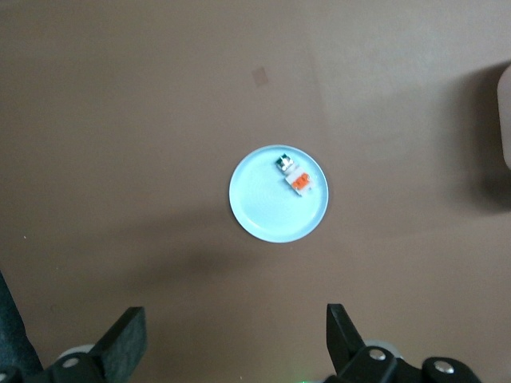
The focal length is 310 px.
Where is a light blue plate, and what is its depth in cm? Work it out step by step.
Pixel: (270, 211)
Edges: (229, 193), (327, 193)
Apparent span = 327 − 229 = 98 px
True span ≈ 18.3 cm
Depth = focal length × true span ÷ apparent span = 310 × 18.3 ÷ 98 = 57.9 cm
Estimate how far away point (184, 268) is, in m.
0.64
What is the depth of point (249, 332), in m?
0.65
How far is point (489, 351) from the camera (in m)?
0.61
